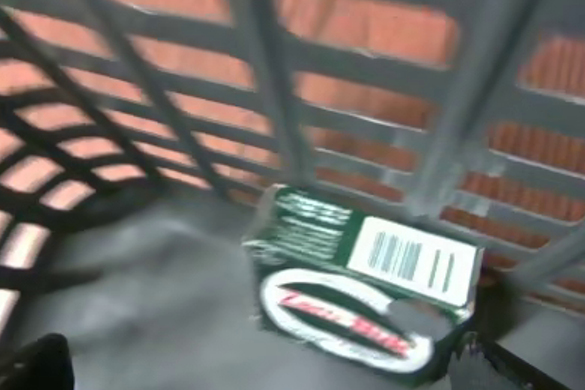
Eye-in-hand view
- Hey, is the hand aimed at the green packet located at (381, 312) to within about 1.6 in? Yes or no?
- no
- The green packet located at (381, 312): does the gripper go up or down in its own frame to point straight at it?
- down
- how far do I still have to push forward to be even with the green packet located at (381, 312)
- about 2.1 in
